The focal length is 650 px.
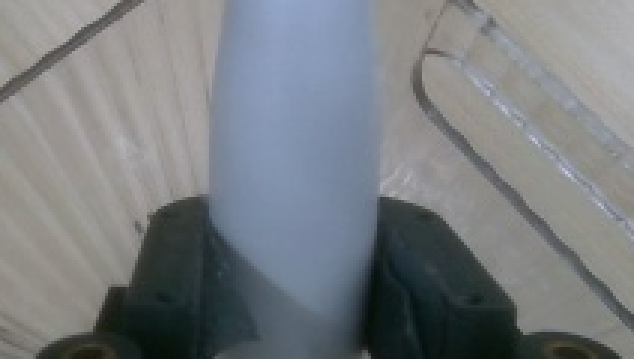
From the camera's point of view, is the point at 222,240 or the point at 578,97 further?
the point at 578,97

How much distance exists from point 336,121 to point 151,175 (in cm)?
13.2

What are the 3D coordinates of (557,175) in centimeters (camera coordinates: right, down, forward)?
(7.5, -0.1, 21.8)

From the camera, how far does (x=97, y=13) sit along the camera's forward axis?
223 millimetres

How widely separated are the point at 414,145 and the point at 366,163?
0.133 m

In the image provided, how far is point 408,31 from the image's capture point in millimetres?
234

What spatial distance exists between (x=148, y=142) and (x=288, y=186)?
0.134 meters

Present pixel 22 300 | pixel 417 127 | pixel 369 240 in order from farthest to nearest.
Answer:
pixel 417 127
pixel 22 300
pixel 369 240

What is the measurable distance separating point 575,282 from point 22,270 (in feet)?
0.547

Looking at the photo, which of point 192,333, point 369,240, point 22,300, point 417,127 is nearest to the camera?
point 192,333

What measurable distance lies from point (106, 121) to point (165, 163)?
2.5cm

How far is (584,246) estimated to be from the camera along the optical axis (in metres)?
0.210

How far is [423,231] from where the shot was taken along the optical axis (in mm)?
92

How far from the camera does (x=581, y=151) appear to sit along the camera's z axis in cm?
22.3

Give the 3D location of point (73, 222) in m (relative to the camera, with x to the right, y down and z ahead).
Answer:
(-0.076, 0.013, 0.193)

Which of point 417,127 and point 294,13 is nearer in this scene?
point 294,13

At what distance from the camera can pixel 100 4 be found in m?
0.225

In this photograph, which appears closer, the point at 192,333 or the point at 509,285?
the point at 192,333

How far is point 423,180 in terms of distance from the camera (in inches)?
8.37

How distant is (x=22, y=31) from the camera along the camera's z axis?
0.713ft

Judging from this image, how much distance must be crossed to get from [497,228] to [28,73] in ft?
0.530

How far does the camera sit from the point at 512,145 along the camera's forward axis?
0.725ft

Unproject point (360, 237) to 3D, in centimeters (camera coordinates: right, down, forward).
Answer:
(0.6, 0.8, 8.9)
